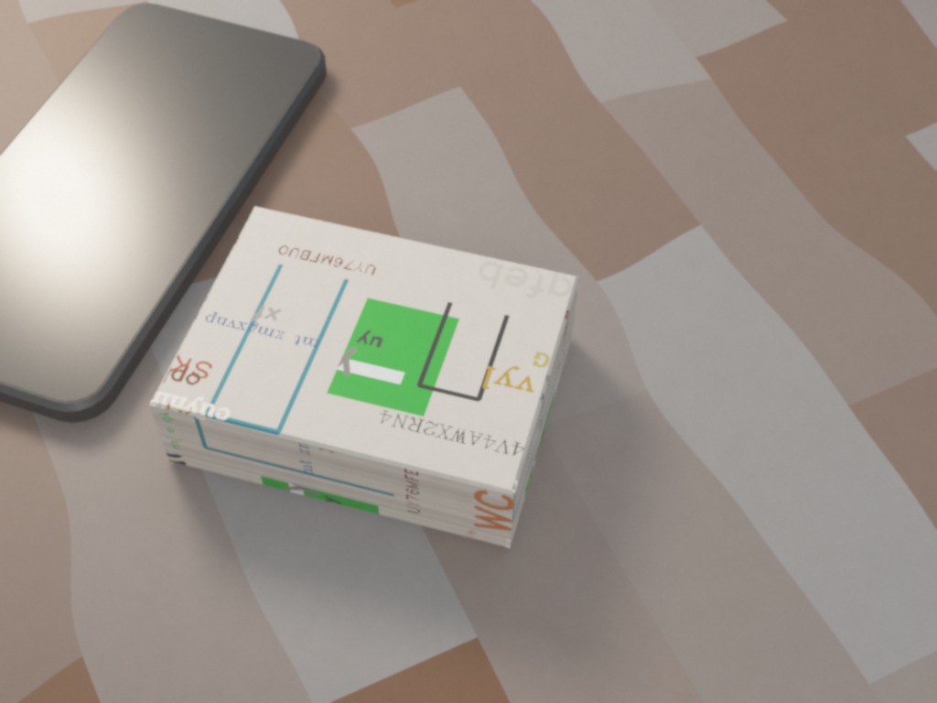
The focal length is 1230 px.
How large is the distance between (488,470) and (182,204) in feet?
0.431

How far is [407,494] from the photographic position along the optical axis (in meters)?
0.285

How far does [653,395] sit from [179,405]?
0.120 metres

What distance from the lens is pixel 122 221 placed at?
0.343 metres

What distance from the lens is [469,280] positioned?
30.8cm

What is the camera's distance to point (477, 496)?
0.276m

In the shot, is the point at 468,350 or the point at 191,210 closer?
the point at 468,350

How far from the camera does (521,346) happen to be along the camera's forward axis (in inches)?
11.64

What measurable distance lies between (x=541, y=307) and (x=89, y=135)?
0.505 feet

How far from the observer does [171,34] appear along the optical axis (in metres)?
0.392

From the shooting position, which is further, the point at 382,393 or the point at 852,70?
the point at 852,70

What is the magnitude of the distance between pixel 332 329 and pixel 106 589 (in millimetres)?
80

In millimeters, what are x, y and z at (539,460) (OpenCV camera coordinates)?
(18, 27, 307)

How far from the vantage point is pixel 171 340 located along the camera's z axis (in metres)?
0.329

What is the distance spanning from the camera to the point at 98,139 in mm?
363

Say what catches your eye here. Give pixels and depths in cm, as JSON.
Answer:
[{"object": "phone", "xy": [133, 194], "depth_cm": 35.0}]

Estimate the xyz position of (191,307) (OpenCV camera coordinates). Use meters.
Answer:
(-0.076, -0.012, 0.336)

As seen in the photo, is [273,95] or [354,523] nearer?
[354,523]
